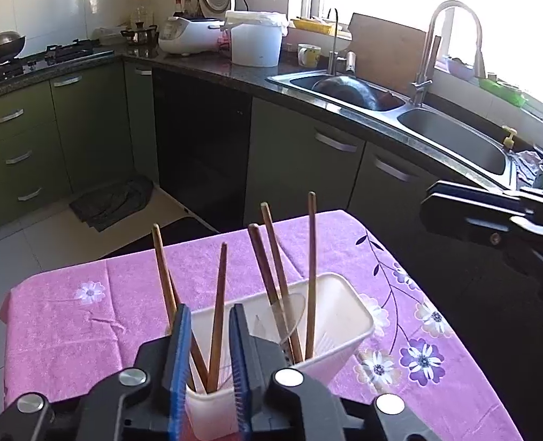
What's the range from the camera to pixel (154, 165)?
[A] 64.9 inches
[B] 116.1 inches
[A]
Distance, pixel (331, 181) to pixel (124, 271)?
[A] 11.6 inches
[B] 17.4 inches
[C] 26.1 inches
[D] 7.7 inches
[C]
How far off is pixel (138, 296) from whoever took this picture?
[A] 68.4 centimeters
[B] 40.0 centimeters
[B]
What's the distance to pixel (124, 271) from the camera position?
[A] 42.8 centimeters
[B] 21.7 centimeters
[A]
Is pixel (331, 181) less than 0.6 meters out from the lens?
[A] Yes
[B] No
[B]
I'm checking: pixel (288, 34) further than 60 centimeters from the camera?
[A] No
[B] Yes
[B]
